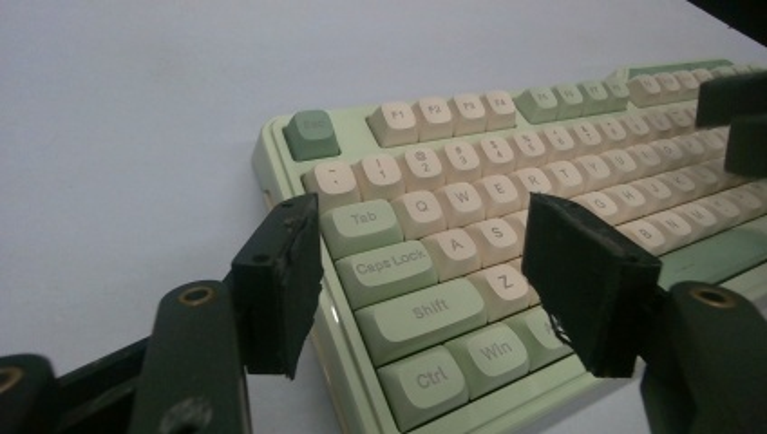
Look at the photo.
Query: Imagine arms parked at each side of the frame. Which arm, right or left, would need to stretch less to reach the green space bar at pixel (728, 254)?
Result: right
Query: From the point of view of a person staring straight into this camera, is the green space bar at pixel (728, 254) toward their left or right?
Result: left
